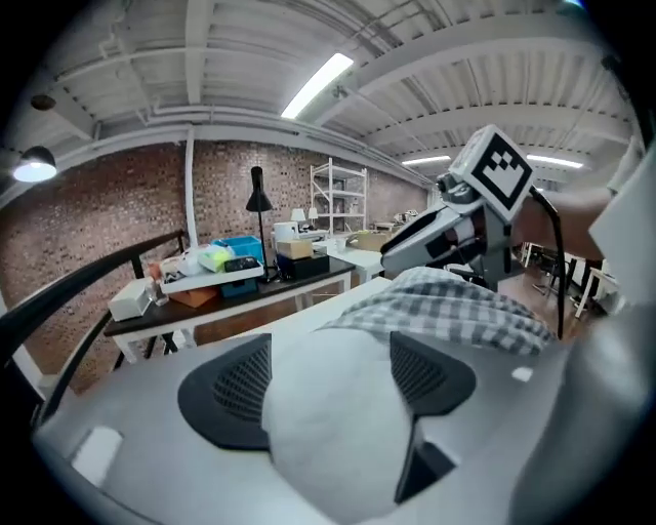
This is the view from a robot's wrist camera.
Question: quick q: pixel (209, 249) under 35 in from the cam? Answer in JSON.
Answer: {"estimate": true}

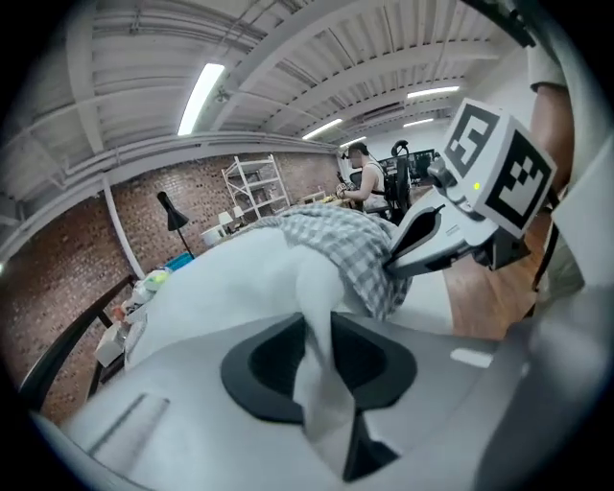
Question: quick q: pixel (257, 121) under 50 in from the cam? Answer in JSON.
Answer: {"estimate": false}

